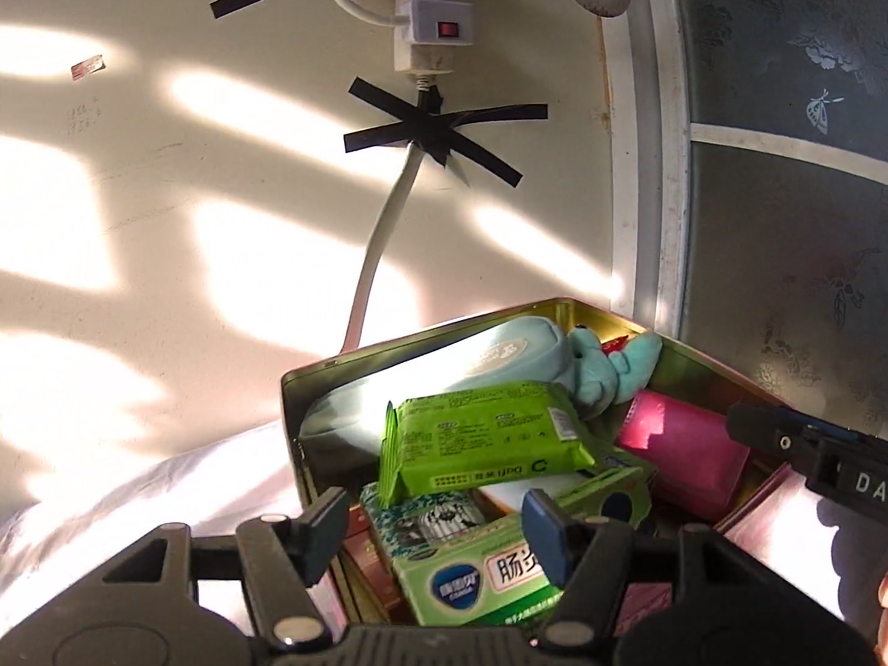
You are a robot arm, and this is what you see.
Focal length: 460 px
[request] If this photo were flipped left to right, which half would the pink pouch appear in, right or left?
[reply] Left
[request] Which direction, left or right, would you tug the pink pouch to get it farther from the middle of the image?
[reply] Right
